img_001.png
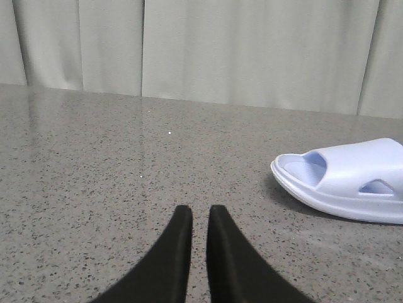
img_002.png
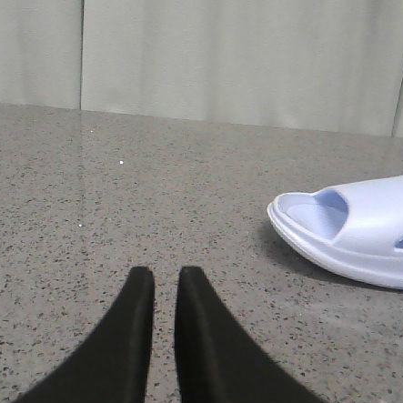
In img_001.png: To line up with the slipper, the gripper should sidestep right.
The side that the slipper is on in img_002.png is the right.
